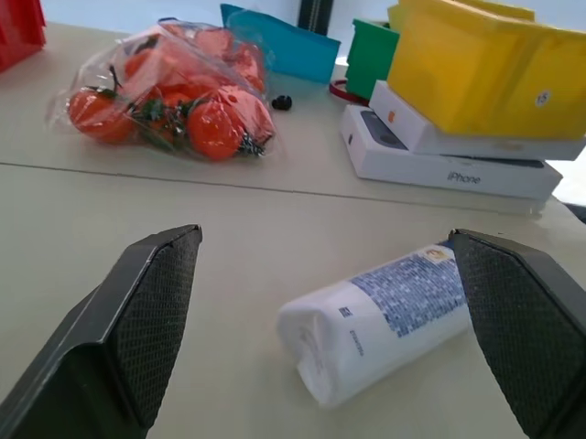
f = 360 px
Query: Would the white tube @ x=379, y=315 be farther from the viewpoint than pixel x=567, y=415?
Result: Yes
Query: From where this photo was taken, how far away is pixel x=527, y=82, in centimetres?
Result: 27.6 centimetres
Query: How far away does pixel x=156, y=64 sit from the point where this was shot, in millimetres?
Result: 295 millimetres
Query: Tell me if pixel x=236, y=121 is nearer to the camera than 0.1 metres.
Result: No
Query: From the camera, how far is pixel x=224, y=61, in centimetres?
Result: 35.9 centimetres
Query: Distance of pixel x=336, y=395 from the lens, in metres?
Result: 0.141 metres
